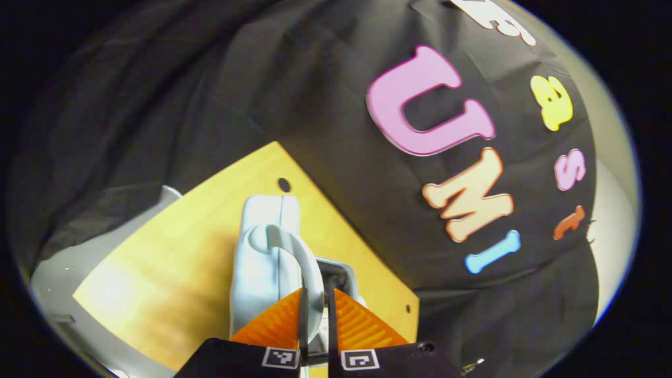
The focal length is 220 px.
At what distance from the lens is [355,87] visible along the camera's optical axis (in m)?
0.50

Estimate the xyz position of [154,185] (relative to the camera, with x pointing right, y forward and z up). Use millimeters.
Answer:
(-804, 691, 40)

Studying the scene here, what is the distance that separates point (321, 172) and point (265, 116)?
28.4cm

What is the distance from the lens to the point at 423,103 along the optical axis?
1.513ft

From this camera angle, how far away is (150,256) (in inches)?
9.16

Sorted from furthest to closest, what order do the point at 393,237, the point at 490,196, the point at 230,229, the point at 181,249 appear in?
the point at 393,237 > the point at 490,196 > the point at 230,229 > the point at 181,249

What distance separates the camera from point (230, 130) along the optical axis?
67.0cm

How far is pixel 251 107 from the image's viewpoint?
24.11 inches

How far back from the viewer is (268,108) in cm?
60.9

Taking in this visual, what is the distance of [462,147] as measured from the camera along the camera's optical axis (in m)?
0.49

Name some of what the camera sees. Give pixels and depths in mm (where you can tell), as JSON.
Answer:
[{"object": "small light-blue suitcase", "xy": [259, 265], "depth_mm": 187}, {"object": "loop handle", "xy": [289, 245]}, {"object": "wooden table", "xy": [163, 262], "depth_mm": 246}]

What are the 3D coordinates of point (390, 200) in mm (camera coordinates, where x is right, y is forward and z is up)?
(175, 664, -40)

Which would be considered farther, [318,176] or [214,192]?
[318,176]

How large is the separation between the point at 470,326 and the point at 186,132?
5.234 ft

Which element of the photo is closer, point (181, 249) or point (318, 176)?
point (181, 249)

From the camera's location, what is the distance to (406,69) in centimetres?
42.4

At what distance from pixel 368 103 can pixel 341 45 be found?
7.81 inches
